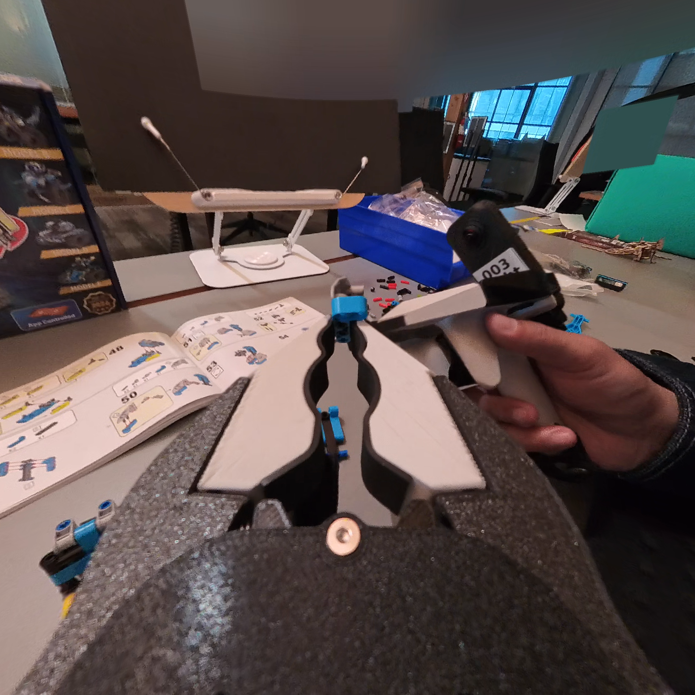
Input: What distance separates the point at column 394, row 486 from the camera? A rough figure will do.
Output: 0.07 m
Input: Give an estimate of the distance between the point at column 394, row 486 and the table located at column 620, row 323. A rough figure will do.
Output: 0.64 m
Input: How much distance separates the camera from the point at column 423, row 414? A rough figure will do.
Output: 0.08 m
